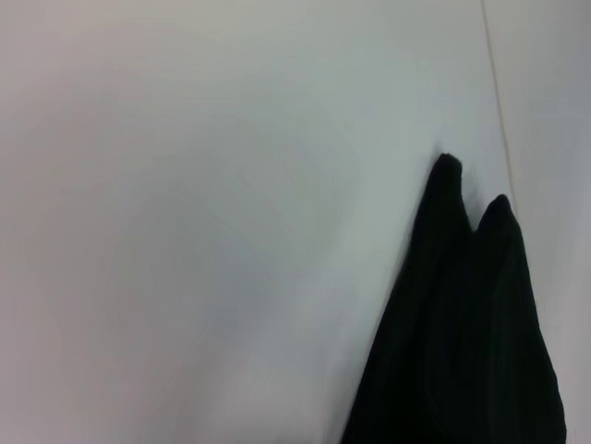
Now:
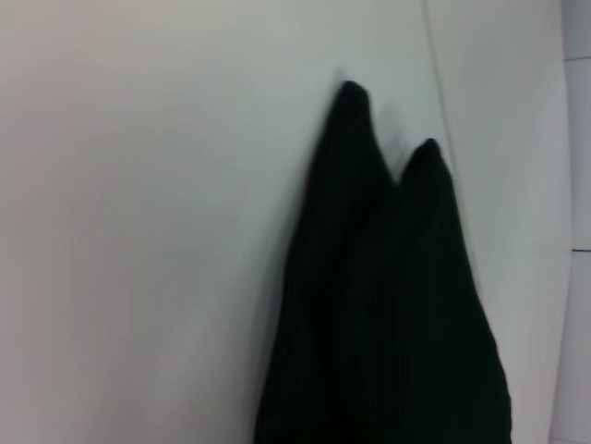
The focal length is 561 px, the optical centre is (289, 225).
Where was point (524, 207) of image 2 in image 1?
[573, 240]
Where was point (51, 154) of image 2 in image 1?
[277, 242]
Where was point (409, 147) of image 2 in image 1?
[484, 200]
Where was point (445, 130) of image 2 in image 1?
[509, 182]
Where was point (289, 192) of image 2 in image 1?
[401, 250]
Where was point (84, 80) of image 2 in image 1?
[295, 189]
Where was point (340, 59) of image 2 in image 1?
[437, 137]
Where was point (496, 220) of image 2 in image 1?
[549, 255]
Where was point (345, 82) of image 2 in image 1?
[442, 155]
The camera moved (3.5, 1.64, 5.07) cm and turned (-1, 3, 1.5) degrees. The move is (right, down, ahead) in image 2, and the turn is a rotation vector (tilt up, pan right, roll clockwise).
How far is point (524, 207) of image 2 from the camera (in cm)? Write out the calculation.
In image 1: (573, 240)
Lens distortion: small
Without the rotation = (573, 240) rotated by (1, -3, -1.5) degrees = (537, 223)
Disparity in y = 223 − 207 = 16 px
Pixels from centre = 223 − 225 = -2 px
Depth = (focal length × move down − pixels from centre × move ahead) ÷ disparity = (561 × 1.64 − (-2) × 5.07) ÷ 16 = (920.04 − (-10.14)) ÷ 16 = 930.18 ÷ 16 = 58.1 cm
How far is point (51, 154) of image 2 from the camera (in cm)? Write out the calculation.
In image 1: (277, 242)
Lens distortion: small
Without the rotation = (277, 242) rotated by (1, -3, -1.5) degrees = (248, 233)
Disparity in x = 248 − 51 = 197 px
Pixels from centre = 248 − 289 = -41 px
Depth = (focal length × move right − pixels from centre × move ahead) ÷ disparity = (561 × 3.5 − (-41) × 5.07) ÷ 197 = (1963.5 − (-207.87)) ÷ 197 = 2171.37 ÷ 197 = 11.0 cm
